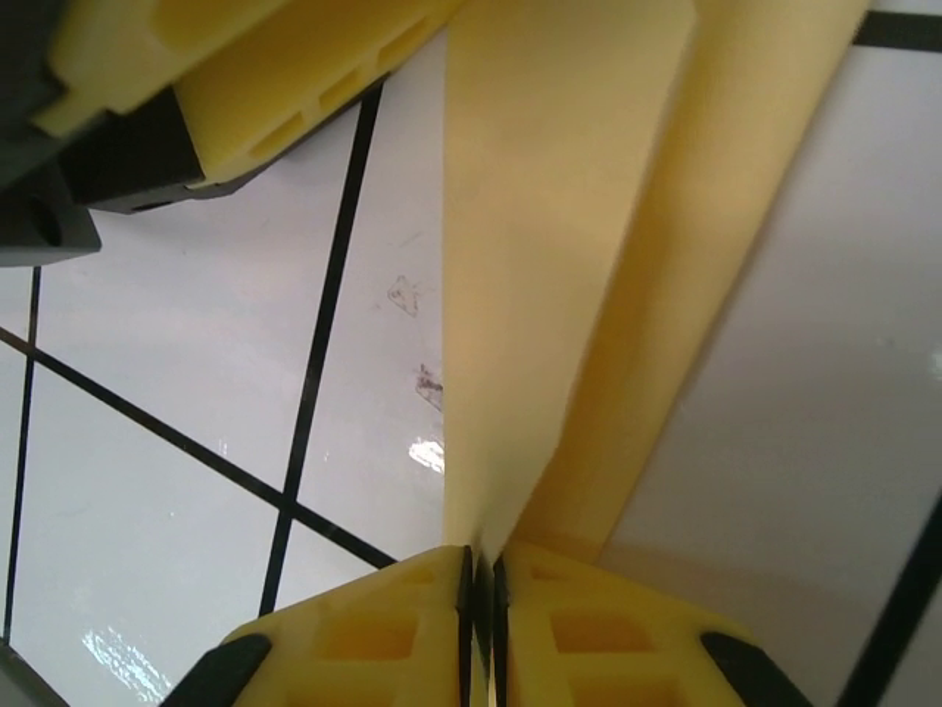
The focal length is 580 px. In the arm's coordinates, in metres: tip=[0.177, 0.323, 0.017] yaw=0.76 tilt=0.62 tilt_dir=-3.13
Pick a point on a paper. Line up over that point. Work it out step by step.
Paper: at (560, 221)
Spot straight below the gripper: (483, 574)
Gap right in the image ~ 0.013 m
Gap up in the image ~ 0.055 m
Image right, in the arm's axes = (cos(yaw), sin(yaw)) = (cos(0.76), sin(0.76)) = (0.725, 0.689)
Image up, in the arm's axes = (-sin(yaw), cos(yaw)) = (-0.689, 0.725)
Move = gap right * image right + gap up * image up = 0.013 * (0.725, 0.689) + 0.055 * (-0.689, 0.725) = (-0.028, 0.049) m
New position = tip + move = (0.177, 0.323) + (-0.028, 0.049) = (0.149, 0.372) m
Distance to move = sqrt((-0.028)**2 + 0.049**2) = 0.056 m
Lined up before the move (within 0.02 m)? 0.056 >= 0.02, so no
